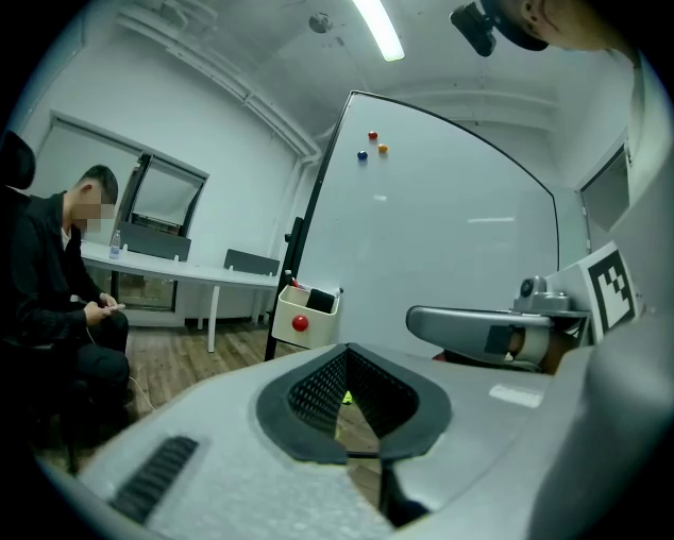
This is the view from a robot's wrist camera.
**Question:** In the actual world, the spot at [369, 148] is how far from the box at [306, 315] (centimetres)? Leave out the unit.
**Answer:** 49.1

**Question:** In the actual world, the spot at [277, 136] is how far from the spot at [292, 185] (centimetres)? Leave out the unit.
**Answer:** 80.6

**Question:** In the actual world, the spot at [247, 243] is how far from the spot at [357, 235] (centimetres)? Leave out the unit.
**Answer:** 209.5

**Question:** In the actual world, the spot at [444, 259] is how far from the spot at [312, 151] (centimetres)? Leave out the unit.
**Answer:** 276.3

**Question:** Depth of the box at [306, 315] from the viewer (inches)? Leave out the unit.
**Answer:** 11.8

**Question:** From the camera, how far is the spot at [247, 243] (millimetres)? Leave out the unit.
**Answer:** 2033

